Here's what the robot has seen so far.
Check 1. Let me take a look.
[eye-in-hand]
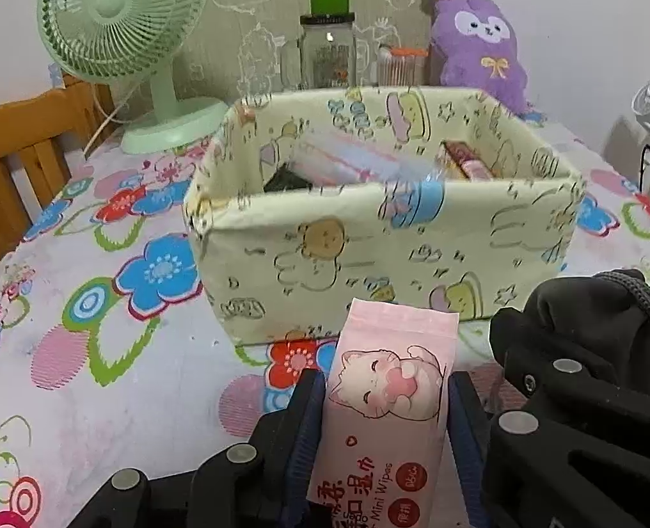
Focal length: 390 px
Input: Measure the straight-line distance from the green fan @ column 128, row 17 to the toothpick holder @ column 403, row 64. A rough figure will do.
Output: 15 inches
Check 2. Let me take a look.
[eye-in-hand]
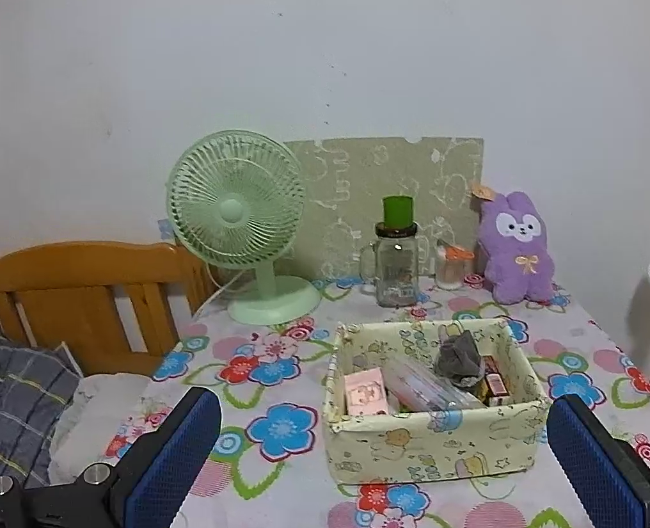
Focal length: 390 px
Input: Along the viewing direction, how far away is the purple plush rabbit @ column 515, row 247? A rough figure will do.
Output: 25 inches
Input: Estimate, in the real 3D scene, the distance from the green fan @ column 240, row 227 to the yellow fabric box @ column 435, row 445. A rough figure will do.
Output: 15 inches
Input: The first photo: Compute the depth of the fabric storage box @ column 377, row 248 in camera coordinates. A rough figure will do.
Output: 7 inches
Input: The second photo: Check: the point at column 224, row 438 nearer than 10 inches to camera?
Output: no
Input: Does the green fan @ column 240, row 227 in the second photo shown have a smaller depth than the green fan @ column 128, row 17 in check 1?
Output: no
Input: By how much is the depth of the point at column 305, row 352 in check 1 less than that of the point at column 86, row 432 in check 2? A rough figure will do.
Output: 12 inches
